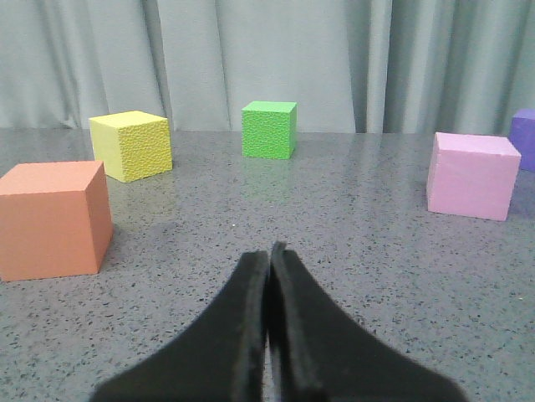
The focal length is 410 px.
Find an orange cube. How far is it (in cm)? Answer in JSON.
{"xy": [53, 219], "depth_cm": 26.2}
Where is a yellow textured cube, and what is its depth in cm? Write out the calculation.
Location: (132, 145)
Opposite edges: (94, 152), (169, 139)
Apparent size = √((169 − 94)² + (152 − 139)²) = 76 px
Physical size ≈ 8.5 cm
Depth = focal length × physical size ÷ apparent size = 410 × 8.5 ÷ 76 = 45.9 cm
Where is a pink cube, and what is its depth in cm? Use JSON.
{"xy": [472, 175], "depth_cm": 35.1}
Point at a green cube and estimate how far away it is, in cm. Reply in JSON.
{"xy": [269, 129], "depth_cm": 50.3}
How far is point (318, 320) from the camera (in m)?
0.080
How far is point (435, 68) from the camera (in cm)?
63.5
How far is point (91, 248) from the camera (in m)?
0.274
